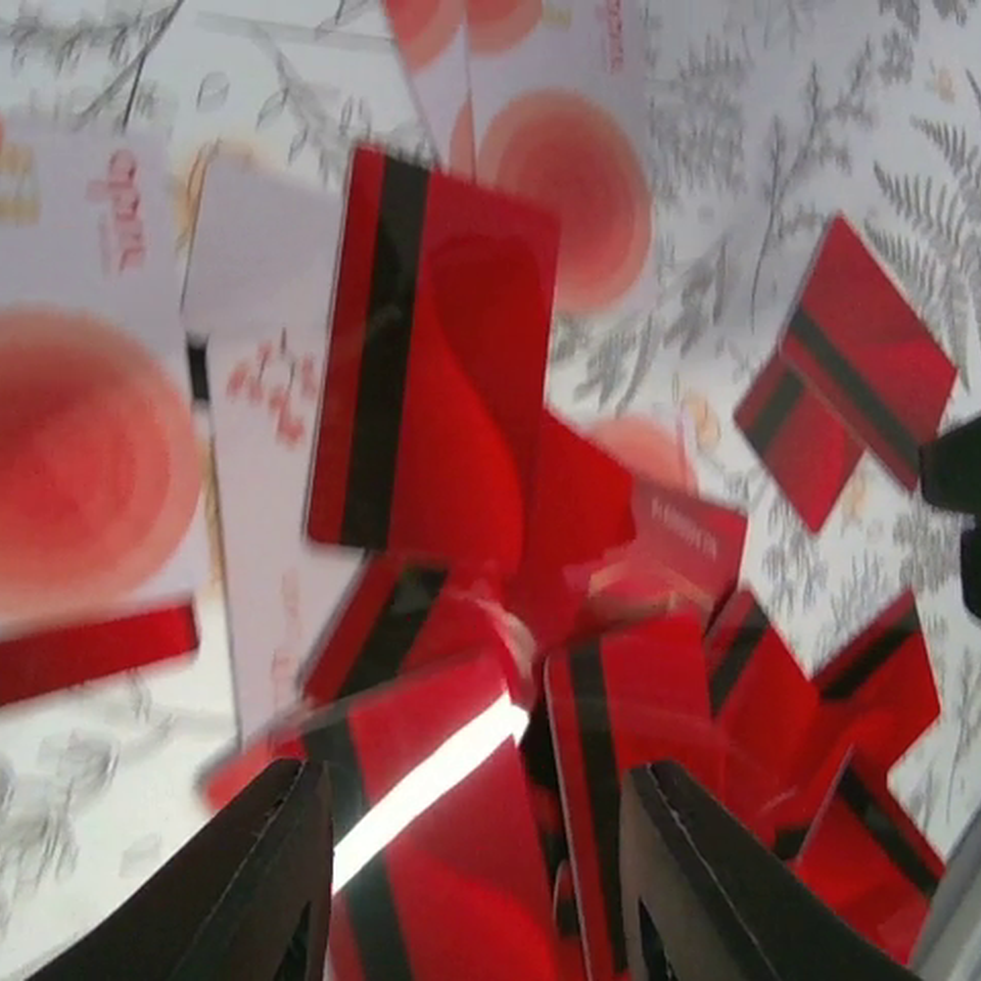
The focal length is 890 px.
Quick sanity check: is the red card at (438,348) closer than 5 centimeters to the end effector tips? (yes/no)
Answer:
no
